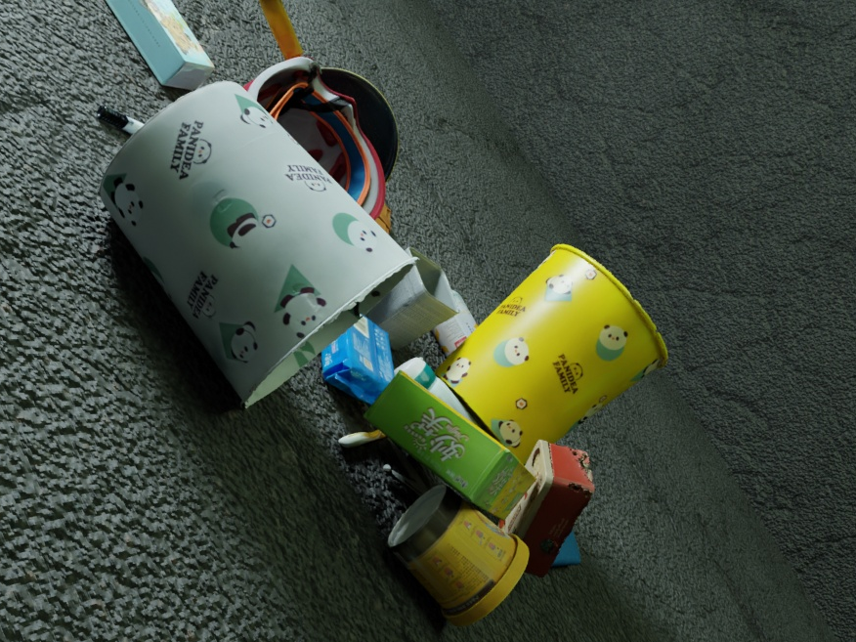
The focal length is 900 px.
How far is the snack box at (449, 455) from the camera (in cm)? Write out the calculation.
Endpoints: (380, 394), (520, 499)
Actual size ~ 20.2 cm
Size in the image = sqrt((520 - 380)**2 + (499 - 394)**2) = 175 px
Depth = focal length * actual size / size in the image = 900 * 20.2 / 175 = 103.9 cm
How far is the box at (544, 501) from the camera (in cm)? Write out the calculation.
Endpoints: (572, 448), (527, 573)
Actual size ~ 17.0 cm
Size in the image = sqrt((572 - 527)**2 + (573 - 448)**2) = 133 px
Depth = focal length * actual size / size in the image = 900 * 17.0 / 133 = 115.0 cm
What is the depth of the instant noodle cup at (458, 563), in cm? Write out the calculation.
Endpoints: (410, 505), (504, 600)
Actual size ~ 14.5 cm
Size in the image = sqrt((504 - 410)**2 + (600 - 505)**2) = 134 px
Depth = focal length * actual size / size in the image = 900 * 14.5 / 134 = 97.4 cm
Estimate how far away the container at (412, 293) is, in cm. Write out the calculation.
Endpoints: (370, 319), (439, 265)
Actual size ~ 12.3 cm
Size in the image = sqrt((439 - 370)**2 + (319 - 265)**2) = 88 px
Depth = focal length * actual size / size in the image = 900 * 12.3 / 88 = 125.8 cm
